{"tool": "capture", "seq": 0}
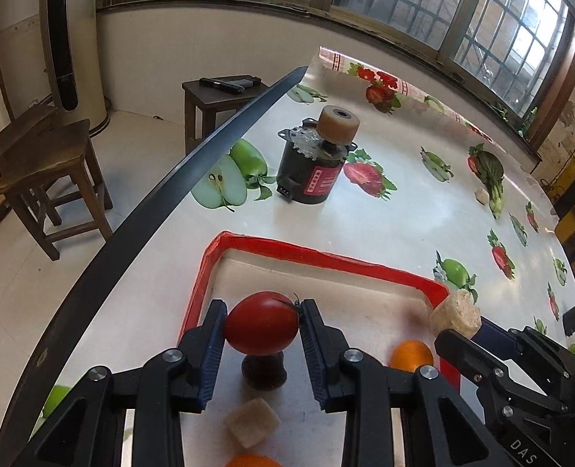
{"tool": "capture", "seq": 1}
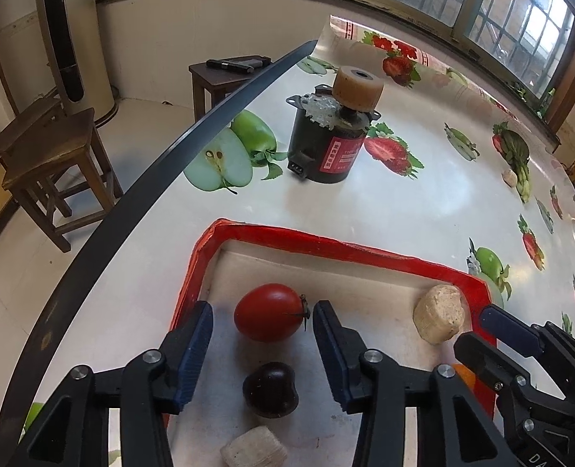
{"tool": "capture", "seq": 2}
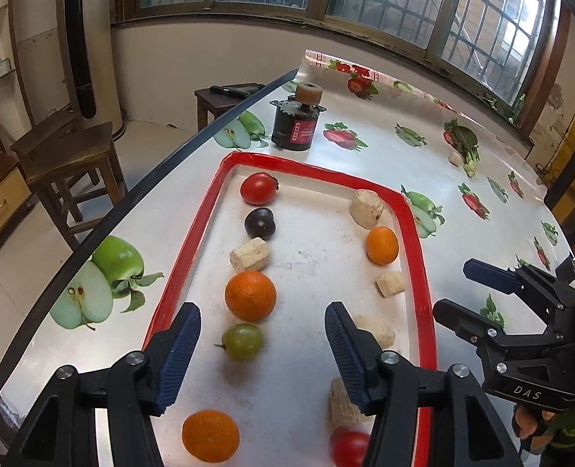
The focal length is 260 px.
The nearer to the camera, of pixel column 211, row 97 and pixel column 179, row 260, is pixel column 179, row 260.
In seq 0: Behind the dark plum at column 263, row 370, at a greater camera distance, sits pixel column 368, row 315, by 61 millimetres.
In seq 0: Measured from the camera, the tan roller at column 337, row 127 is 191 millimetres away.
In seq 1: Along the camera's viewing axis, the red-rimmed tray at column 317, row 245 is 140 millimetres out.
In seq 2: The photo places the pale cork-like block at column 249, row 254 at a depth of 192 millimetres.
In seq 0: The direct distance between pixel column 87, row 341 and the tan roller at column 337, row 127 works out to 232 millimetres.
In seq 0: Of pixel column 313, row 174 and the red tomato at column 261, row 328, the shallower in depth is the red tomato at column 261, row 328.
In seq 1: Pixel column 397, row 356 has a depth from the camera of 139 millimetres.
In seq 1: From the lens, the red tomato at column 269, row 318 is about 112 millimetres away.
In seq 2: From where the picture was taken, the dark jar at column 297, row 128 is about 313 millimetres away.
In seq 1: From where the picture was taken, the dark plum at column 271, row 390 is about 99 millimetres away.
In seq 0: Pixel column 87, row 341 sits 108 millimetres from the camera.
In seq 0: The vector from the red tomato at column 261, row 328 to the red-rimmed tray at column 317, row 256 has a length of 86 millimetres.
